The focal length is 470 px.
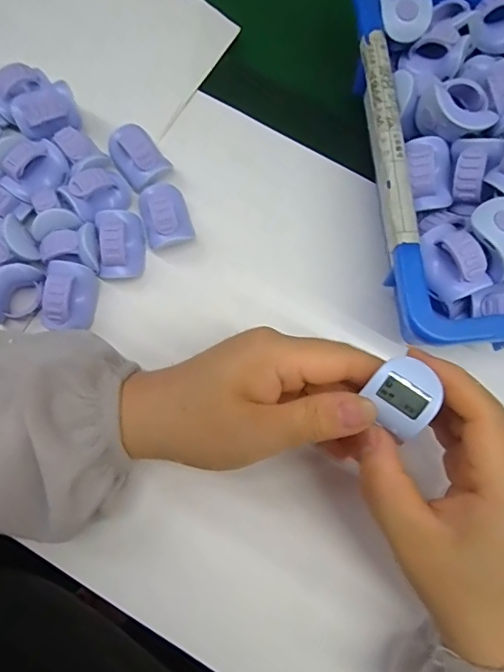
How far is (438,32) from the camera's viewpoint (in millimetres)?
289

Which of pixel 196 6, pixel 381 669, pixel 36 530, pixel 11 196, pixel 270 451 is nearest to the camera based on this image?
pixel 270 451

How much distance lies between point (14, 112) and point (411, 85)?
0.802 feet

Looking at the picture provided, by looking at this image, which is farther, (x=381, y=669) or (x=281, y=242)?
(x=281, y=242)

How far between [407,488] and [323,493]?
0.279 ft

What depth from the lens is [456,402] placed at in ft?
0.672

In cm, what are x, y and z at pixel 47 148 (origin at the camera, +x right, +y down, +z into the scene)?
(-12.8, -11.8, 29.8)

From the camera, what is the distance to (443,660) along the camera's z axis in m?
0.213

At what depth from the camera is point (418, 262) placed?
9.68 inches

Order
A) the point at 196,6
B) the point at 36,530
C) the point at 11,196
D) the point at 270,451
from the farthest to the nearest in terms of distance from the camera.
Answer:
the point at 196,6, the point at 11,196, the point at 36,530, the point at 270,451

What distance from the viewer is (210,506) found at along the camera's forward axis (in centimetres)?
28.2

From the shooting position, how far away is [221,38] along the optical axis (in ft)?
1.135

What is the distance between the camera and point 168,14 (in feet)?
1.162

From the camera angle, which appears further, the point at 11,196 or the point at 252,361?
the point at 11,196

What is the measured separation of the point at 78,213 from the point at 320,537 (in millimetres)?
243

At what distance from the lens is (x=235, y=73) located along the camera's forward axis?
136.8cm

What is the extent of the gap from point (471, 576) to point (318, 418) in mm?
89

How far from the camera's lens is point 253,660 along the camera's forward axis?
257 millimetres

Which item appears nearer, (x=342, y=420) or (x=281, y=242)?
(x=342, y=420)

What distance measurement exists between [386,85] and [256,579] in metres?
0.296

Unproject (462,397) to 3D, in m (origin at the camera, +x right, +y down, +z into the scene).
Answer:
(0.090, 0.026, 0.204)

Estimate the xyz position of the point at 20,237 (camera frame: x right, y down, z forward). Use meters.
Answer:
(-0.137, -0.058, 0.279)

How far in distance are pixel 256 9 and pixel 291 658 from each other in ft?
4.821
